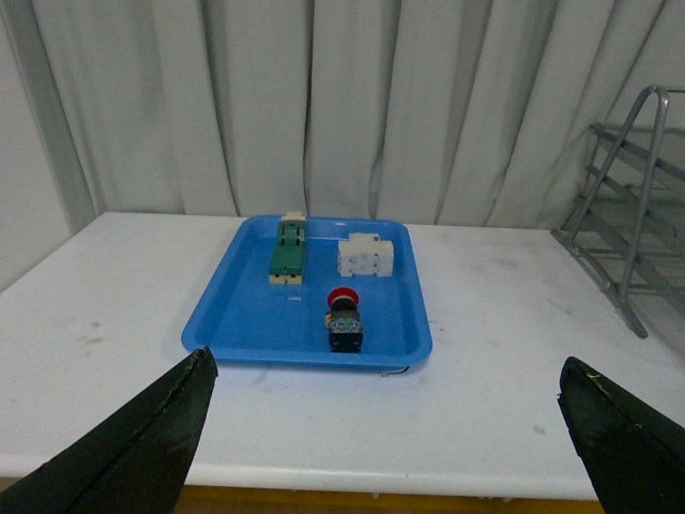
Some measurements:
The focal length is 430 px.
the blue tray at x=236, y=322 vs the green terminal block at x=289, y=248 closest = the blue tray
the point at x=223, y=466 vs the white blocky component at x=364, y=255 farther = the white blocky component at x=364, y=255
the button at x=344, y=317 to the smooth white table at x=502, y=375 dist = 18.1cm
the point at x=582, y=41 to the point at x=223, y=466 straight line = 66.4cm
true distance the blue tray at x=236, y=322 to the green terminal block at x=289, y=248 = 14.1cm
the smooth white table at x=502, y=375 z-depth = 45.5cm
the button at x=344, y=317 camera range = 47.2cm
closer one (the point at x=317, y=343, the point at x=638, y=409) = the point at x=638, y=409
